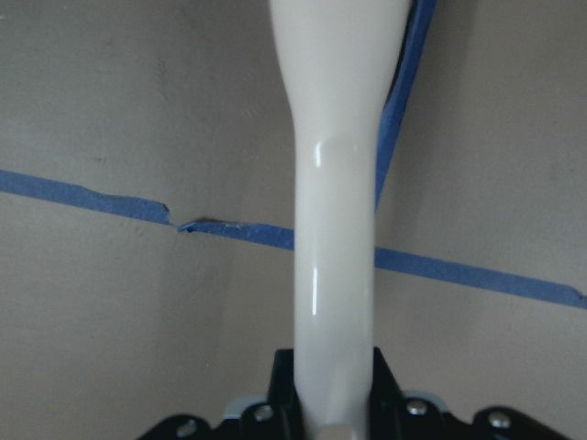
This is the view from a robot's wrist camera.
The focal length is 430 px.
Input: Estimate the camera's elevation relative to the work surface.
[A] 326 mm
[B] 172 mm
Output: B
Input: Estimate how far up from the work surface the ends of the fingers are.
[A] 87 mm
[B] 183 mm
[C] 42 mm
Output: C
